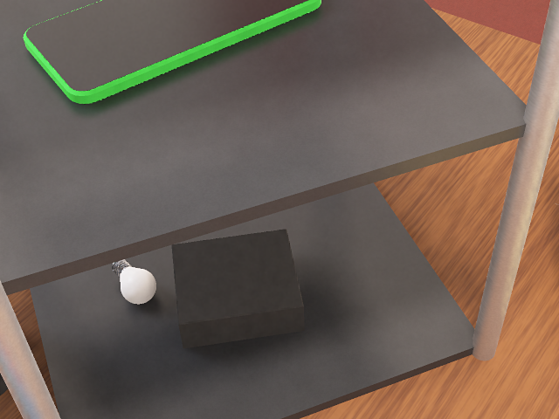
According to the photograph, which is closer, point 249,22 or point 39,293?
point 249,22

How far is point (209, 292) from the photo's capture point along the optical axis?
21.56 inches

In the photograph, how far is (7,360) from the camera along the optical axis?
1.212 ft

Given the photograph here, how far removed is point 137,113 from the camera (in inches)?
16.65

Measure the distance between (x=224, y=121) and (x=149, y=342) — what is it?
7.97 inches

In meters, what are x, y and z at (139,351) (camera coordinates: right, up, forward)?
(-0.093, -0.095, 0.551)

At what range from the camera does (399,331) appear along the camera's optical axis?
1.821 feet

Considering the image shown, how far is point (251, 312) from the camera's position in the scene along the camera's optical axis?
0.54m

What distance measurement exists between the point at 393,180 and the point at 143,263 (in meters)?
0.21

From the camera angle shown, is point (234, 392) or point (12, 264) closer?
point (12, 264)

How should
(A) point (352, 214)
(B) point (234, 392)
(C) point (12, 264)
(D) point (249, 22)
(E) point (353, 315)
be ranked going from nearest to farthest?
(C) point (12, 264) → (D) point (249, 22) → (B) point (234, 392) → (E) point (353, 315) → (A) point (352, 214)

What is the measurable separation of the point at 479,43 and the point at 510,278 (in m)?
0.37

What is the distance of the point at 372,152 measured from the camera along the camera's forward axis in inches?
15.59

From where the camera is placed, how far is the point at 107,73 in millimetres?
433

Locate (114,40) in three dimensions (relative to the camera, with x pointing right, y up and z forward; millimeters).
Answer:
(-91, 93, 454)

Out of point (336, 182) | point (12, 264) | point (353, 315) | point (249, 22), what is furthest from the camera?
point (353, 315)

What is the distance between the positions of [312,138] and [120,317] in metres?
0.24

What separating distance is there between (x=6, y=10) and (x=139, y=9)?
8.5 centimetres

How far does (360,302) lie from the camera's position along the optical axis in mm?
573

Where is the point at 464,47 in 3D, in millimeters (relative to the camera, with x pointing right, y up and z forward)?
(101, 89, 453)

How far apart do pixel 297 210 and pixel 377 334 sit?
128mm

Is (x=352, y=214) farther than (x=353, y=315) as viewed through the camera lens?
Yes

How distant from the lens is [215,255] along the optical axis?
57.0cm
